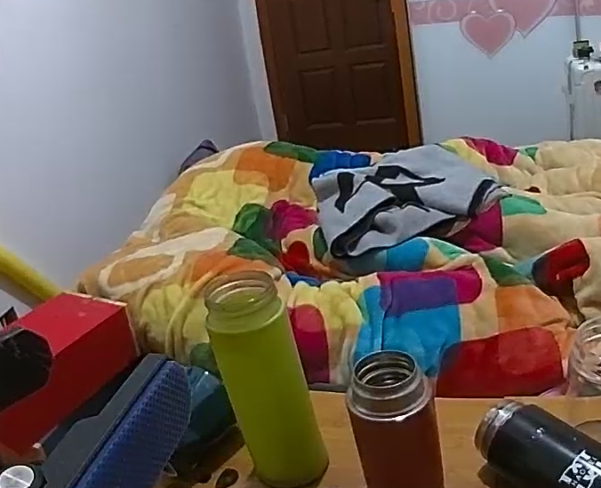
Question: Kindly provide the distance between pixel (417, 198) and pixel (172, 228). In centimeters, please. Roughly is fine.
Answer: About 51 cm

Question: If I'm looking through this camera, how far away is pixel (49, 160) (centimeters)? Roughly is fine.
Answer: About 170 cm

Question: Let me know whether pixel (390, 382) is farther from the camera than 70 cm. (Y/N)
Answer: N

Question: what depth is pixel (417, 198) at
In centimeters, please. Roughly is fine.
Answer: About 98 cm

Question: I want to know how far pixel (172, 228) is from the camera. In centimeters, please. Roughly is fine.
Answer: About 115 cm

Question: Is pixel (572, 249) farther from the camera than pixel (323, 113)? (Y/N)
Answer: N

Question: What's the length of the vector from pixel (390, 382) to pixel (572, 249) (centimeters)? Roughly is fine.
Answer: About 51 cm

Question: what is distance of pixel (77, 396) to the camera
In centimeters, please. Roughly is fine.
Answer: About 73 cm

